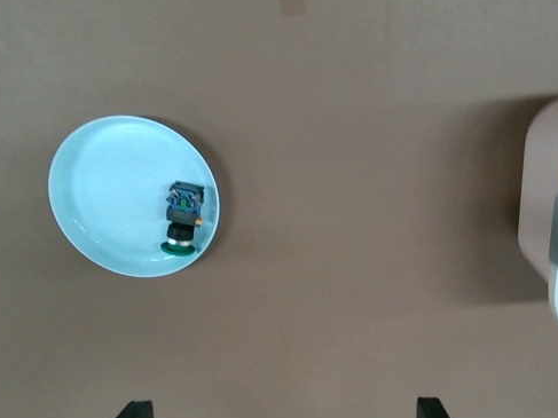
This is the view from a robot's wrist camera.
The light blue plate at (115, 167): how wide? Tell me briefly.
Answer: Around 18.5 centimeters, I'd say.
